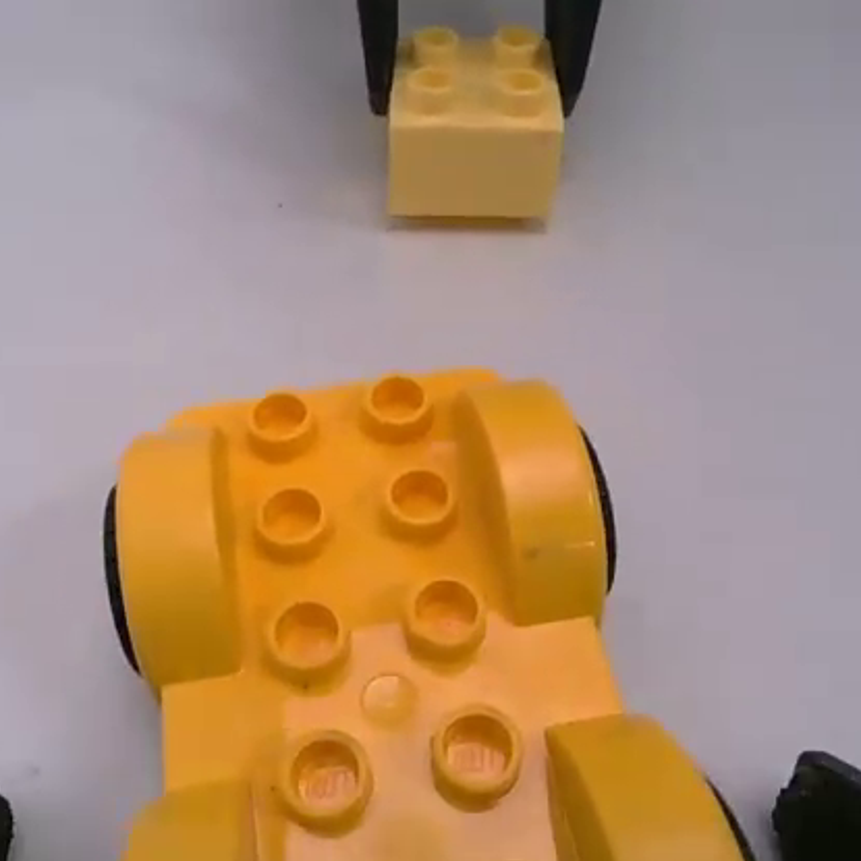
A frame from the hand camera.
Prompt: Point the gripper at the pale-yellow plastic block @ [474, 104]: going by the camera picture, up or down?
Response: Up.

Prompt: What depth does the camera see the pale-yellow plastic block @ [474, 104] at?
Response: Approximately 153mm.

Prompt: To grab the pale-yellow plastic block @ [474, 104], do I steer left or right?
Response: Right.

